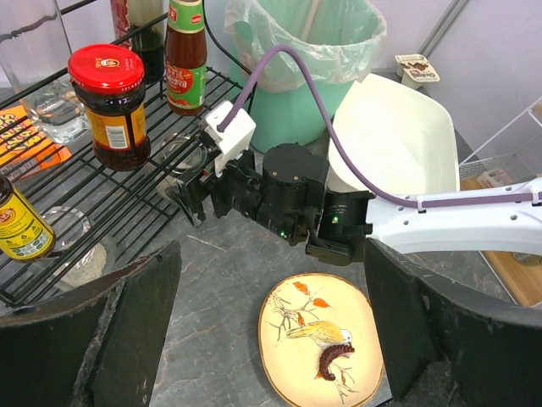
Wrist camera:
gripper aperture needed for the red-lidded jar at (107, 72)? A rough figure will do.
about 2 inches

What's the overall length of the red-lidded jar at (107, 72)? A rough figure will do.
about 6 inches

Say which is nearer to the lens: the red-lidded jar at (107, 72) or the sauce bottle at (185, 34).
the red-lidded jar

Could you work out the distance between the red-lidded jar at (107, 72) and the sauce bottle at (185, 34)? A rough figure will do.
about 5 inches

